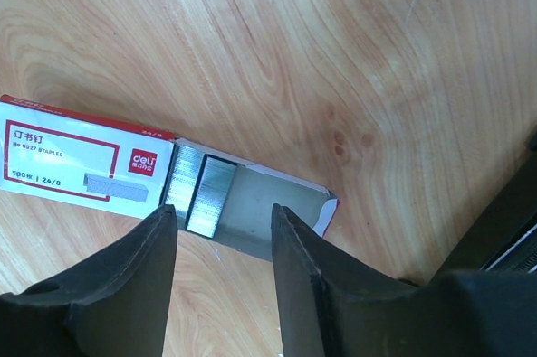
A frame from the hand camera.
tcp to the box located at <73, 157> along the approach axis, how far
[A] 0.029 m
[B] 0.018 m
[B] 0.018 m
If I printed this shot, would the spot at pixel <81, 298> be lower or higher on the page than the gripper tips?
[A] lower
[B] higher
[A] lower
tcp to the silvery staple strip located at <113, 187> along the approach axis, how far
0.013 m.
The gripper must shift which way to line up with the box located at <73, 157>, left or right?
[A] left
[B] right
[A] left
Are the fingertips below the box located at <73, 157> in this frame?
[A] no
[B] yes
[B] yes
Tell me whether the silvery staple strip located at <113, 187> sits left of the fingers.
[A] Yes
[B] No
[A] Yes
